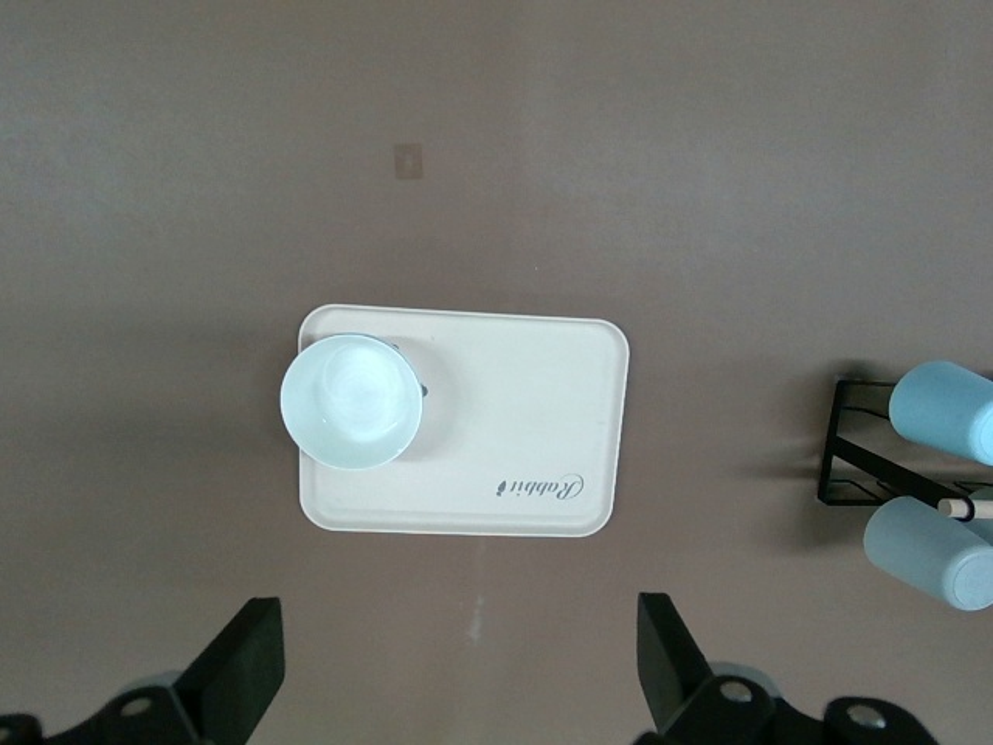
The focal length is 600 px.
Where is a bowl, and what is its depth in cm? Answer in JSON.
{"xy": [352, 401], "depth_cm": 55.4}
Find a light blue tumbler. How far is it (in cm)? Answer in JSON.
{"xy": [939, 407], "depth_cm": 48.1}
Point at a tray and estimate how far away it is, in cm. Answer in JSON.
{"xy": [528, 402], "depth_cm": 58.2}
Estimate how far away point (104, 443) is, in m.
0.563
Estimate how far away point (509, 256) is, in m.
0.555
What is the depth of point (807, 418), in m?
0.610
